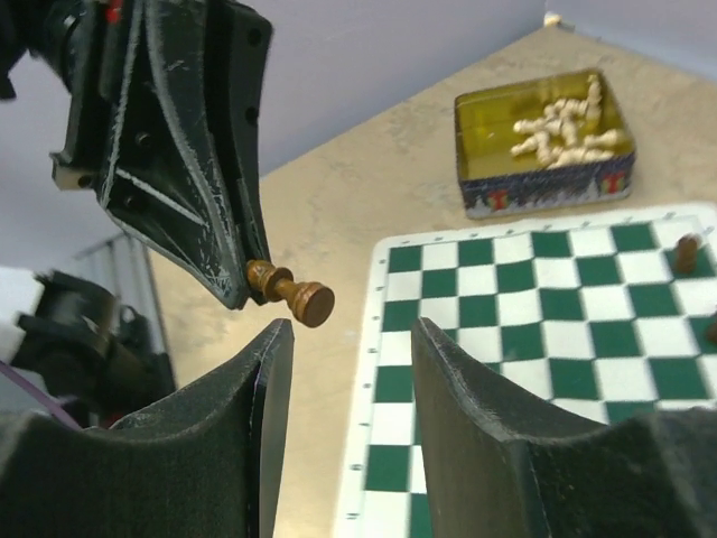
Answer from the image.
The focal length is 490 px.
Comparing pixel (280, 419) with pixel (511, 89), the nearer to the camera is pixel (280, 419).
Comparing pixel (173, 124) with pixel (698, 81), the object at greater depth is pixel (698, 81).
Measured from the camera, pixel (277, 168) is 72.5 cm away.
Pixel (123, 293) appears at a camera distance of 62.5 cm.
The range from the camera to pixel (254, 237) is 20.5 cm.
